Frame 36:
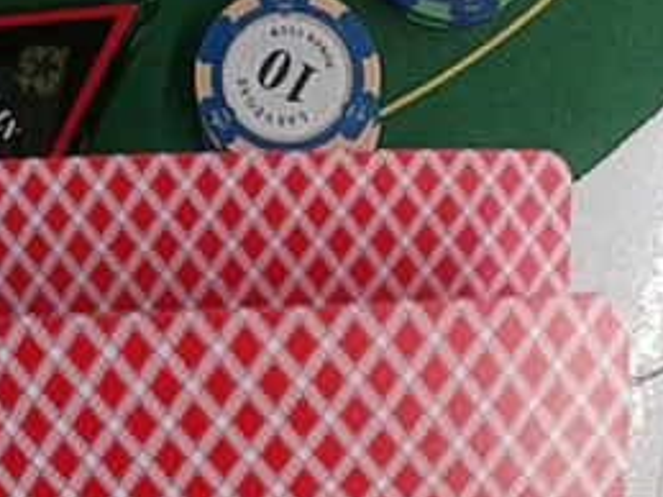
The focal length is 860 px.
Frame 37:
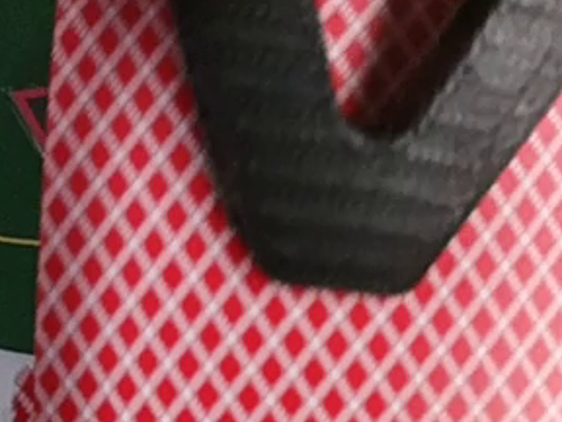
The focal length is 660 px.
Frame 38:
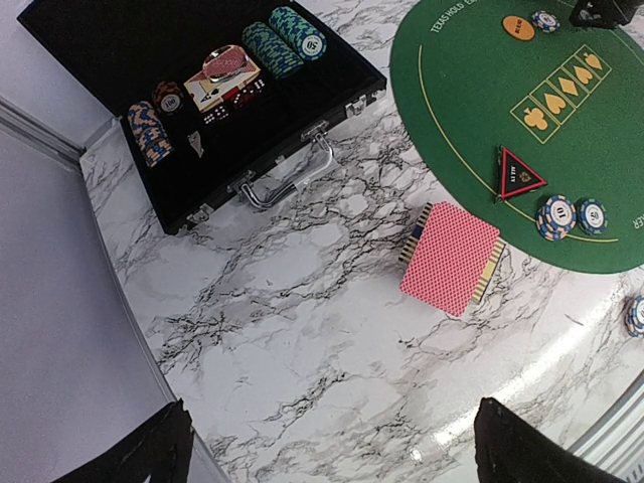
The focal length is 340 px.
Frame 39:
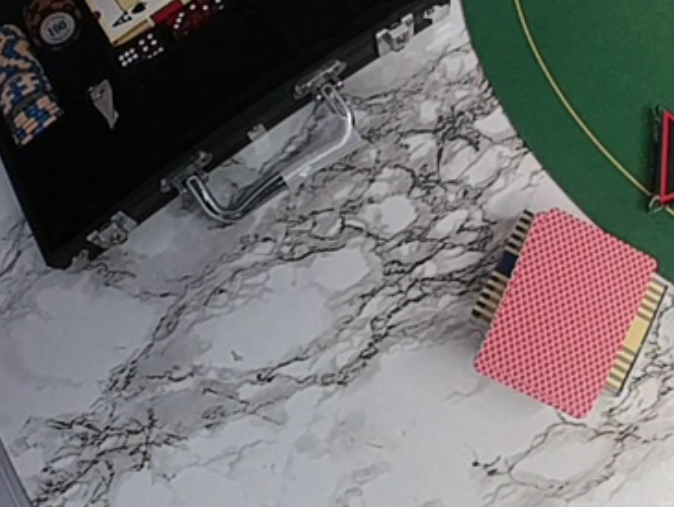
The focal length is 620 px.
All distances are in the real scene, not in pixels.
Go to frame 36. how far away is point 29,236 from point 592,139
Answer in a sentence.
From point 592,139 to point 29,236 it is 15.6 centimeters.

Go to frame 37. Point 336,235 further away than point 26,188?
no

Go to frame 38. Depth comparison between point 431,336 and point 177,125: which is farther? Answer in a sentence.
As for point 431,336 and point 177,125, the farther away is point 177,125.

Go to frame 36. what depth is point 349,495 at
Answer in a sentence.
Looking through the camera, point 349,495 is about 6.2 centimeters away.

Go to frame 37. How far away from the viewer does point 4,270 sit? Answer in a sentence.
From the lens, point 4,270 is about 20.1 centimeters away.

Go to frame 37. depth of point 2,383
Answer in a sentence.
Point 2,383 has a depth from the camera of 20.6 centimeters.

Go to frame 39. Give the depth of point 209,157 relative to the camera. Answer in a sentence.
The camera is separated from point 209,157 by 36.0 centimeters.

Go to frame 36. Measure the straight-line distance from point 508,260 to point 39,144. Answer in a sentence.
From point 508,260 to point 39,144 it is 13.8 centimeters.

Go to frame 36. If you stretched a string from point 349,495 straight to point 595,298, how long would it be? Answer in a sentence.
distance from point 349,495 to point 595,298 is roughly 2.3 centimeters

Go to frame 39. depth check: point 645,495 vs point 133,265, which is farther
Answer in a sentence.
Ranking point 645,495 and point 133,265 by depth, the farther comes out as point 133,265.

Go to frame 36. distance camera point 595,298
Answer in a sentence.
The distance from the camera to point 595,298 comes out to 6.3 centimeters.

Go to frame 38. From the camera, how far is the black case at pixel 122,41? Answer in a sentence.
The photo places the black case at pixel 122,41 at a depth of 29.9 centimeters.

